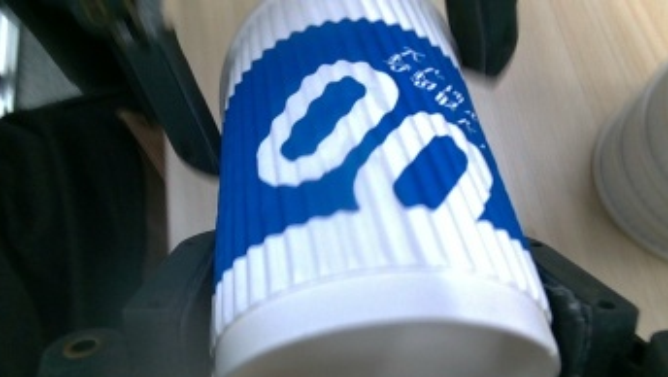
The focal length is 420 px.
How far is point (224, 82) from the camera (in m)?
0.095
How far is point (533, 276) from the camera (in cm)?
6.4
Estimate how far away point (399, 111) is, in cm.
6.6
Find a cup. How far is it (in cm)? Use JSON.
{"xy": [366, 212], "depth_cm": 5.8}
